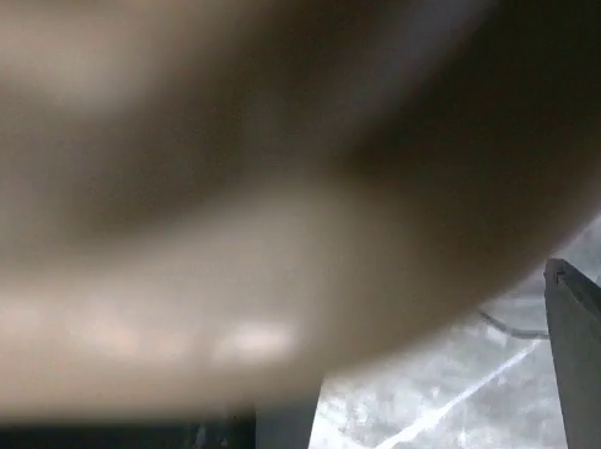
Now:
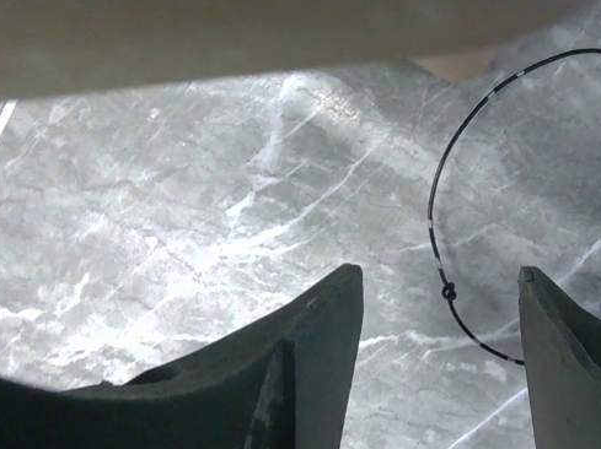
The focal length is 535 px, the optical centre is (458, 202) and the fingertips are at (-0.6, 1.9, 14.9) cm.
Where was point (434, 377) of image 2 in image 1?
[439, 340]
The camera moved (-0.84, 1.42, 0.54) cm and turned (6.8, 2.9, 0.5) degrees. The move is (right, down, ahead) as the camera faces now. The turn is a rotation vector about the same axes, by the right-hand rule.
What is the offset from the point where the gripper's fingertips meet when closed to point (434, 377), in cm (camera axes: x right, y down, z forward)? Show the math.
Match in image 1: (439, 340)
Lens distortion: small
Corrected for the turn = (439, 340) rotated by (-6.8, -2.9, -0.5) degrees = (412, 411)
Parallax in y = 411 − 377 = 34 px
Pixels from centre = 411 − 202 = 209 px
Depth = (focal length × move down − pixels from centre × move ahead) ÷ parallax = (535 × 1.42 − 209 × 0.54) ÷ 34 = (759.7 − 112.86) ÷ 34 = 646.84 ÷ 34 = 19.0 cm
Right of the camera = (x − centre x) × depth ÷ focal length = (434 − 458) × 19.0 ÷ 535 = -0.9 cm
Down from the camera = (y − centre y) × depth ÷ focal length = (377 − 202) × 19.0 ÷ 535 = 6.2 cm
Offset = (right, down, depth) − fingertips = (-0.9, 6.2, 19.0) − (-0.6, 1.9, 14.9) = (-0.3, 4.3, 4.1) cm
Between the fingers? no
